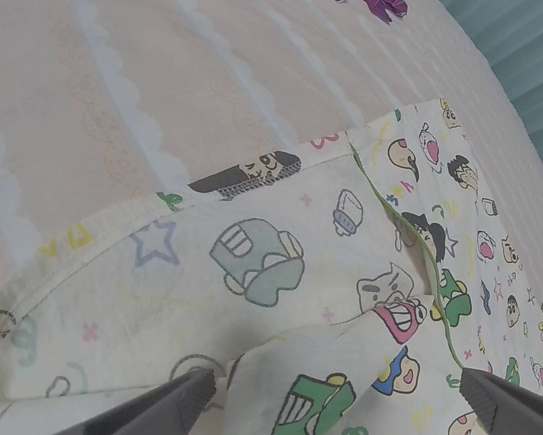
Operator: How far does the camera sit from the spot at pixel [231, 197]?
Robot: 0.138 m
Operator: Does the spot at pixel [474, 263] or the spot at pixel [330, 248] sit farther from the camera?
Robot: the spot at pixel [474, 263]
Operator: Report the depth value at the spot at pixel [410, 399].
Robot: 0.128 m
Operator: How far does the camera sit from the spot at pixel [452, 117]?
Robot: 0.280 m
Operator: How far away from the viewer does the spot at pixel [273, 180] sit?
Robot: 0.152 m
Operator: If I'm looking through this camera, how far away is the spot at pixel [333, 69]?
Robot: 0.221 m
Operator: Length of the straight line joining the spot at pixel [410, 399] and the spot at pixel [330, 248]?
Robot: 0.115 m
